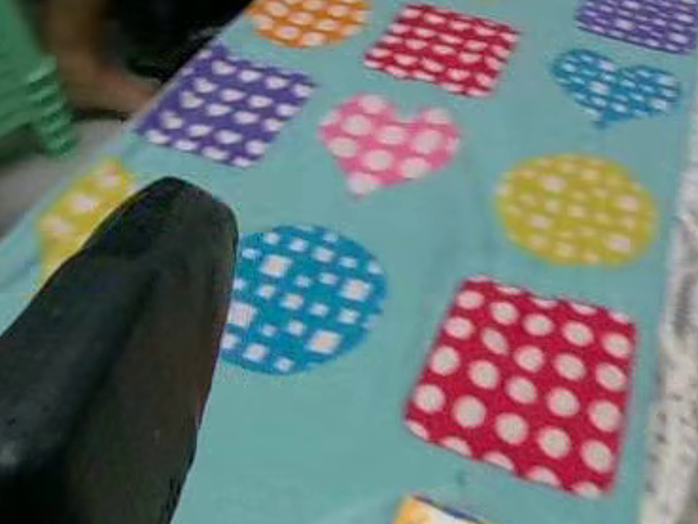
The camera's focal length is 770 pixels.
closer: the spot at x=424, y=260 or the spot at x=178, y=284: The spot at x=178, y=284
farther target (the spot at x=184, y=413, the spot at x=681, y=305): The spot at x=681, y=305
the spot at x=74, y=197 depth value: 63.1 cm
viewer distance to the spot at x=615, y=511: 45.9 cm
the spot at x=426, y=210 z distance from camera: 62.5 cm
